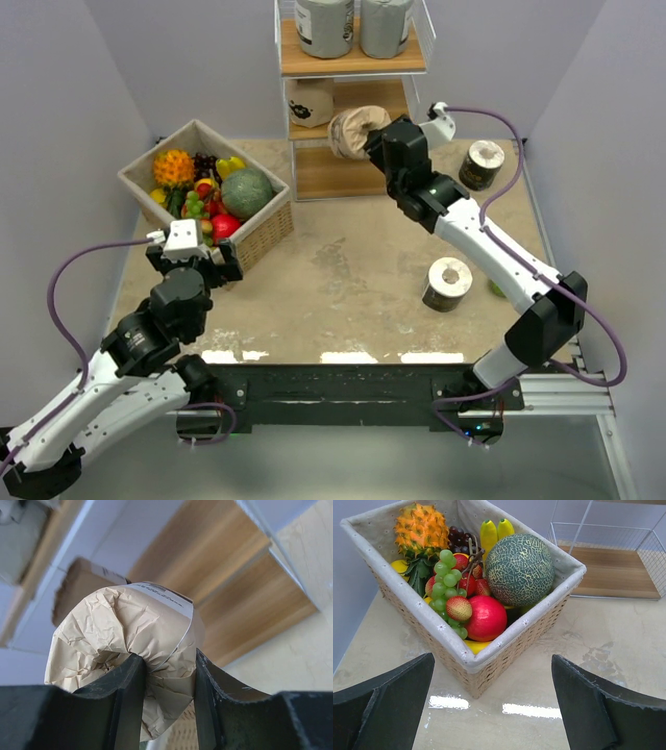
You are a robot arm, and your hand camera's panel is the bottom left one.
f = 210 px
Operator: From this vantage point, how far off is the shelf at (244, 578)?
(A) 0.22 m
(B) 0.50 m
(C) 0.33 m
Robot: (B)
Operator: From this vantage point, how far off is the tan paper towel roll at (120, 631)?
(A) 0.03 m
(B) 0.12 m
(C) 0.05 m
(D) 0.08 m
Robot: (B)
Operator: From this vantage point, how far off is the point at (33, 557)?
(A) 0.21 m
(B) 0.13 m
(C) 0.35 m
(D) 0.58 m
Robot: (A)
Operator: From this vantage point, how far off is the point at (55, 666)?
(A) 0.29 m
(B) 0.03 m
(C) 0.07 m
(D) 0.14 m
Robot: (D)
